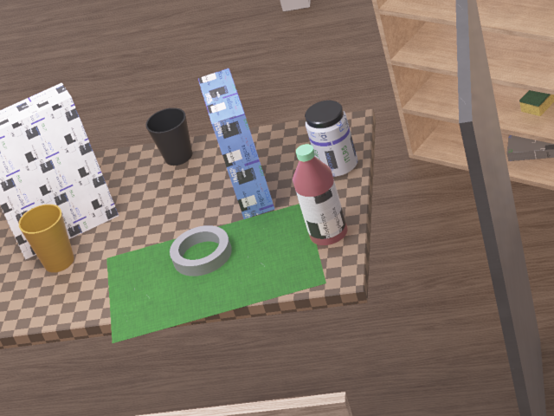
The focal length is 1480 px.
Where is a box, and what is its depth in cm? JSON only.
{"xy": [50, 165], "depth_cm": 268.3}
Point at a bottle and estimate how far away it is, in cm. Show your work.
Position in the image: (318, 198)
Edge pixels: (299, 200), (335, 189)
Size in pixels = sqrt((335 - 299)**2 + (200 - 189)**2) = 38 px
Actual size ~ 6.5 cm
Depth = focal length * actual size / size in pixels = 1480 * 6.5 / 38 = 253.2 cm
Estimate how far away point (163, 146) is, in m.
2.85
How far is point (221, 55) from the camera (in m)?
4.48
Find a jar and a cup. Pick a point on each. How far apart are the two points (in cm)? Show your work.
Jar: at (331, 136), depth ~ 266.2 cm
Cup: at (170, 135), depth ~ 282.3 cm
Offset in the image plane ~ 30.0 cm
Depth offset = 282.3 - 266.2 = 16.1 cm
Straight-line distance = sqrt(offset in the image plane**2 + depth offset**2) = sqrt(30.0**2 + 16.1**2) = 34.0 cm
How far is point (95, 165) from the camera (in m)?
2.72
